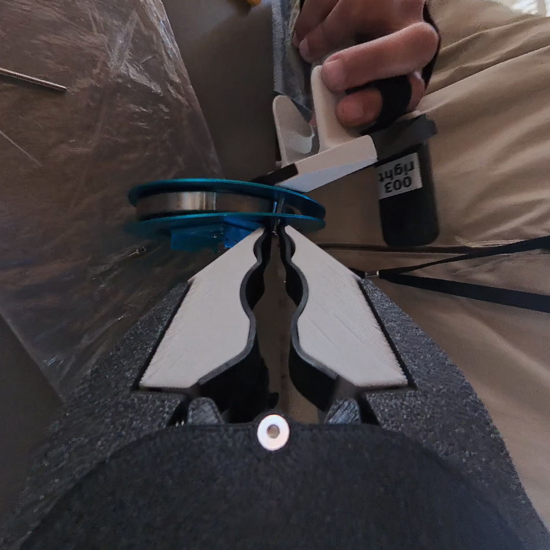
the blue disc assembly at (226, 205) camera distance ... 126mm
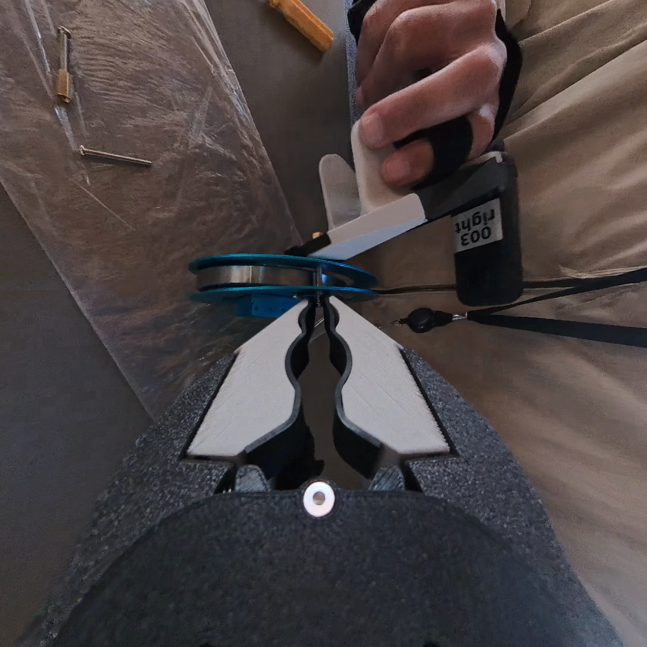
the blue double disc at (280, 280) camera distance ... 130mm
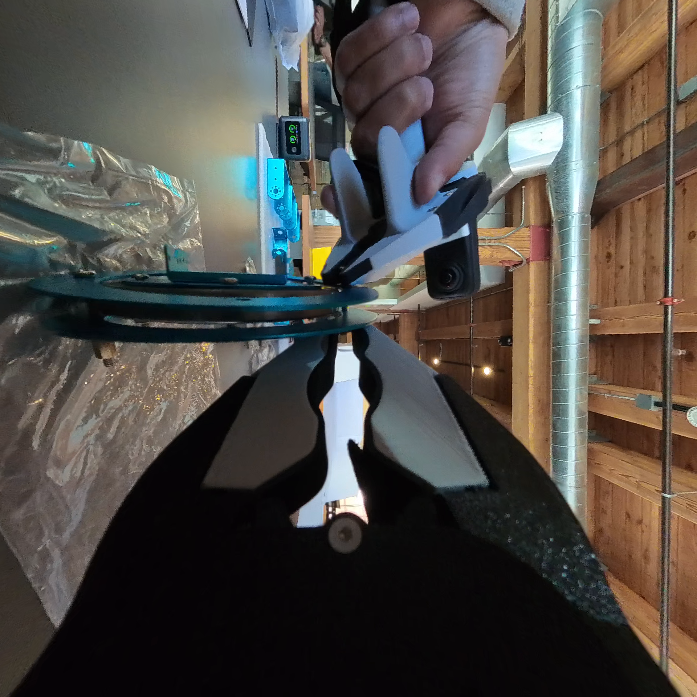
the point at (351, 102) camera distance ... 165mm
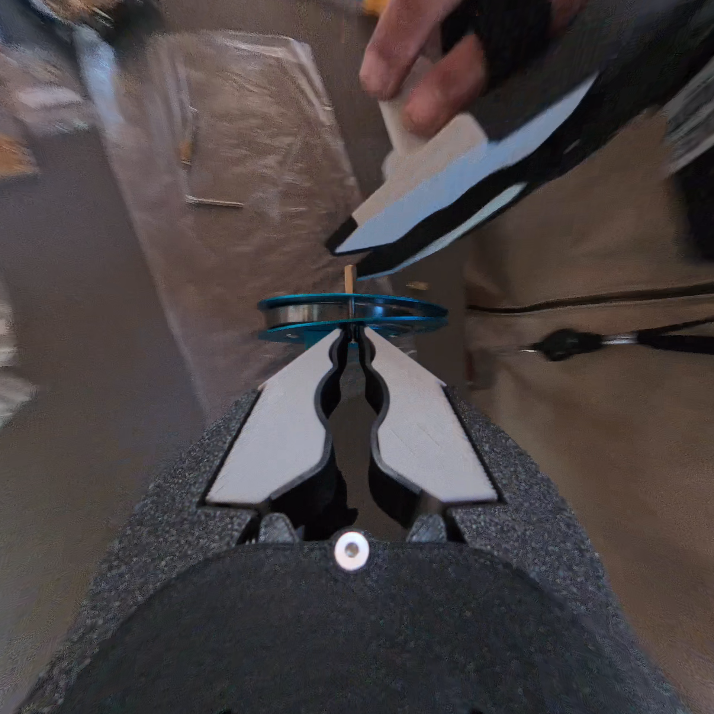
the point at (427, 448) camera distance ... 75mm
